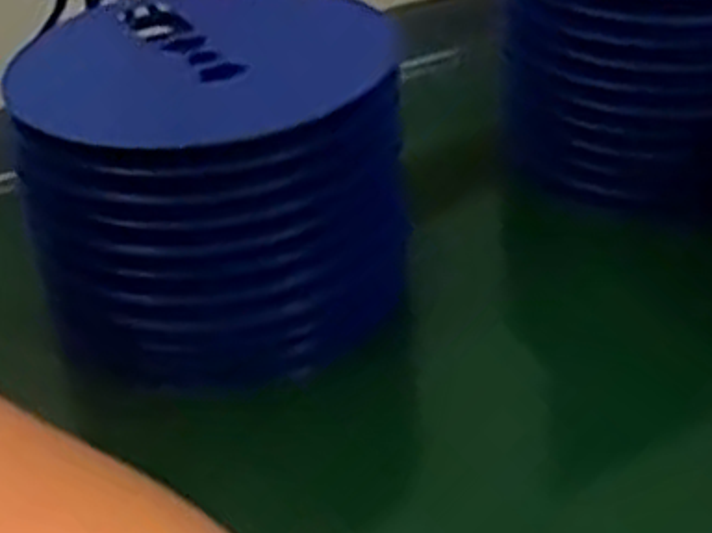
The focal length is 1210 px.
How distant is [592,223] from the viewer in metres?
0.66

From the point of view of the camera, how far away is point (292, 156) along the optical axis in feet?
1.62

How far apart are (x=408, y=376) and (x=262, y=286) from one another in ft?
0.49

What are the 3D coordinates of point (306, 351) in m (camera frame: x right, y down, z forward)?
(-0.022, 0.038, 0.542)

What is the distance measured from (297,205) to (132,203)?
0.221 ft

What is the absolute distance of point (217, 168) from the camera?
0.49m

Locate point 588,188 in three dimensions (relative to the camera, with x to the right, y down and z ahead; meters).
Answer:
(0.125, -0.042, 0.651)

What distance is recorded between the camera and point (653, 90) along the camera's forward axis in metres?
0.59

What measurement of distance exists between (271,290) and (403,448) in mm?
162

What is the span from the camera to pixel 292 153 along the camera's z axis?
0.49 m

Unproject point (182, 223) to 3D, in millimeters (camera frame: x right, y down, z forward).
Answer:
(-71, -17, 498)

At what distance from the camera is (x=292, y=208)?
50.5cm

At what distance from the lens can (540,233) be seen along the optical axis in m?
0.69

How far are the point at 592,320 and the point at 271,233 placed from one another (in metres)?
0.29

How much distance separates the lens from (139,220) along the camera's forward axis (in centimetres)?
49.9

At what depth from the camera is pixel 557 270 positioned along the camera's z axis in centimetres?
70.4
